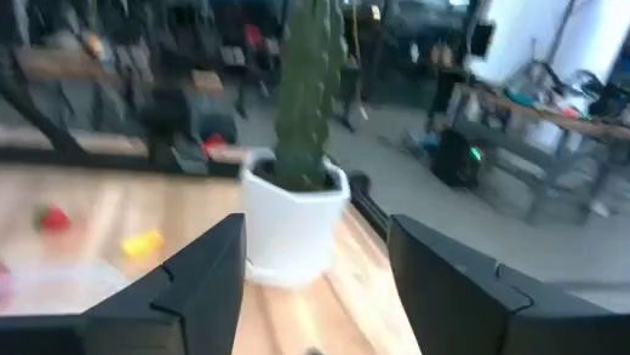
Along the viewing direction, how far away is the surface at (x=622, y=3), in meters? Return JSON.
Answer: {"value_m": 4.05}
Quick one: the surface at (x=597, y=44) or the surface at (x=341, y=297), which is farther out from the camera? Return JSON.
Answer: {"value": "surface at (x=597, y=44)"}
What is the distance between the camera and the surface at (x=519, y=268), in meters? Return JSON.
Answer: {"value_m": 2.61}
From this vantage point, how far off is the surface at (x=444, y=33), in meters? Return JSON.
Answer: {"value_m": 4.57}
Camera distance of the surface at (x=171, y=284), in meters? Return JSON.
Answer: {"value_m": 0.07}
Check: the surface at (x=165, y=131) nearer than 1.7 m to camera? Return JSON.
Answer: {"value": true}
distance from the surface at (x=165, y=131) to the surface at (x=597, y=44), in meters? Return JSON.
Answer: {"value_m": 4.92}
